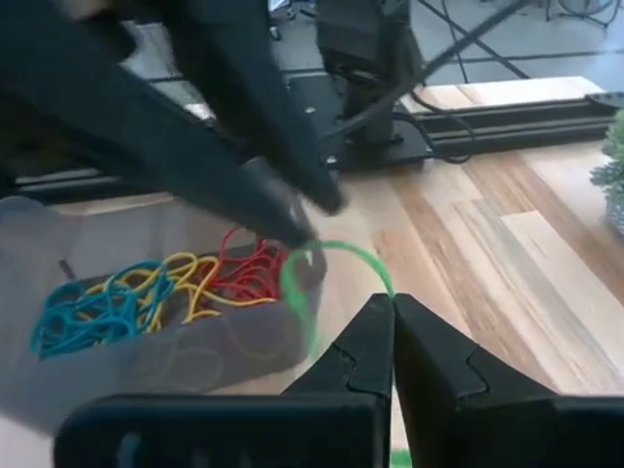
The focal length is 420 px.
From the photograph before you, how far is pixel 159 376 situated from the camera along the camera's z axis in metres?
0.25

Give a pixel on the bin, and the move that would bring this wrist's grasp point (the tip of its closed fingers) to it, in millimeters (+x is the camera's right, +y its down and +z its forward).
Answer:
[12,339], offset (-219, 51, 190)

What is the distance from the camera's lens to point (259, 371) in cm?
27.6

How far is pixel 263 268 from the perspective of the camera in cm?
34.8

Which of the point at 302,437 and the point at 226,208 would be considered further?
the point at 226,208

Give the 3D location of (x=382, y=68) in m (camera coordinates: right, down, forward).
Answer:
(0.063, -0.146, 0.367)

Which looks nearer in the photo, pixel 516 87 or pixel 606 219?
pixel 606 219

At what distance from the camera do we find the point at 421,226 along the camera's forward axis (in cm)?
38.6

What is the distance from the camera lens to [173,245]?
14.65 inches

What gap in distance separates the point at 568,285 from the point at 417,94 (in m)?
0.34

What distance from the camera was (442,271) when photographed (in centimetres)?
34.6

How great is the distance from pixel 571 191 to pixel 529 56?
3.17 m

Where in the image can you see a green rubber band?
(293, 294)

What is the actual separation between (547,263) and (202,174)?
0.34m

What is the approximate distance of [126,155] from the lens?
0.09 metres

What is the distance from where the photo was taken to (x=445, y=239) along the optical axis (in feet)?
1.22

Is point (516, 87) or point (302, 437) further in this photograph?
point (516, 87)

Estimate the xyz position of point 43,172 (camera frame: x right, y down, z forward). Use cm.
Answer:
(-6.9, -1.6, 11.5)

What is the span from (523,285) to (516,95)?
36.5 cm
